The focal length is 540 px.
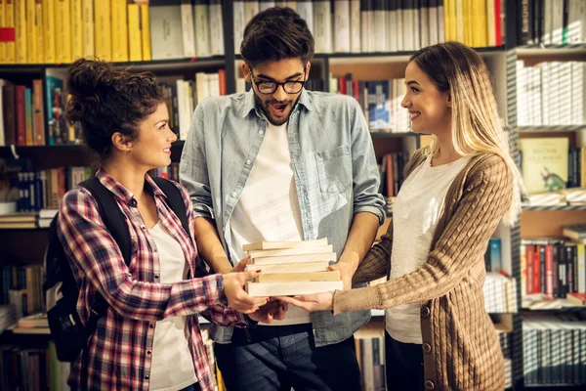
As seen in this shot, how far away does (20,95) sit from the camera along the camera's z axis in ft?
8.69

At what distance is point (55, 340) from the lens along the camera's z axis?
1.19 metres

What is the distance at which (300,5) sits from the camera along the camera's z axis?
2.51 m

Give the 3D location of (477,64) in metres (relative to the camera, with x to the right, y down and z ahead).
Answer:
(0.46, -0.33, 1.35)

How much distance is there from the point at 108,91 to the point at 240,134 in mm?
374

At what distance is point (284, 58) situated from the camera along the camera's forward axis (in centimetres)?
138

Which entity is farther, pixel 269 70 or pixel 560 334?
pixel 560 334

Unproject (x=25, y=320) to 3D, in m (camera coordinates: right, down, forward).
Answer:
(-1.29, 0.60, 2.62)

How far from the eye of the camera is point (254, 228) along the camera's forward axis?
1.44 metres

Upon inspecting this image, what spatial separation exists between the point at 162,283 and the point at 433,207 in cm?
67

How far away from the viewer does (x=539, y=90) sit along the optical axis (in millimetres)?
2605

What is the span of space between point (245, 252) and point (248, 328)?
0.20 m

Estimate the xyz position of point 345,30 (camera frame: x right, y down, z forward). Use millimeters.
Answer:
(246, -774, 2551)

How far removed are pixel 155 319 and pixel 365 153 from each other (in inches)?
27.6

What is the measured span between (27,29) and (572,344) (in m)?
3.06

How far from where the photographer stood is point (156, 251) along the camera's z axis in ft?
4.12

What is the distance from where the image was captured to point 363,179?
1495mm

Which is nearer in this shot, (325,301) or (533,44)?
(325,301)

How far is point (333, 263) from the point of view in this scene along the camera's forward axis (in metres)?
1.46

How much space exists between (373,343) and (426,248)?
4.74ft

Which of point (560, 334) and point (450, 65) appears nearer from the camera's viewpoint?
point (450, 65)
